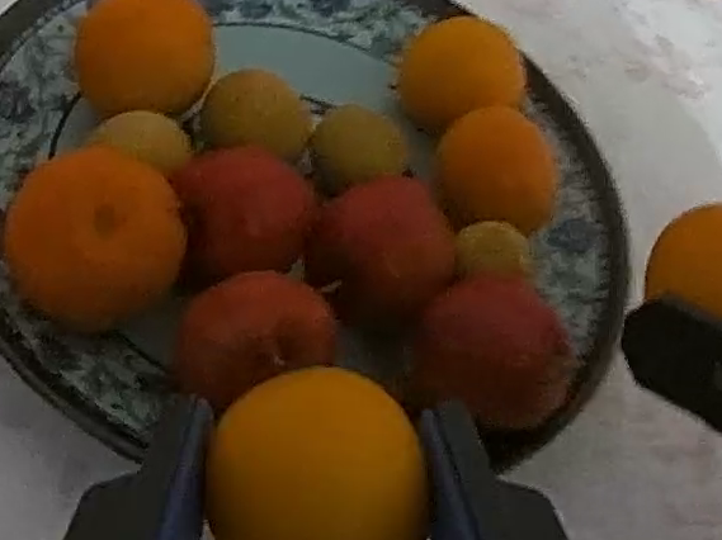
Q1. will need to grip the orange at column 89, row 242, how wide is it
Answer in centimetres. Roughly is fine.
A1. 4 centimetres

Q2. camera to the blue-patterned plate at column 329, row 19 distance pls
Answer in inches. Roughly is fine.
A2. 9 inches

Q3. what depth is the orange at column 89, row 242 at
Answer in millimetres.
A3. 140 millimetres

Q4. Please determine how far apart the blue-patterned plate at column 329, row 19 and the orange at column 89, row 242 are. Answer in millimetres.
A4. 129 millimetres

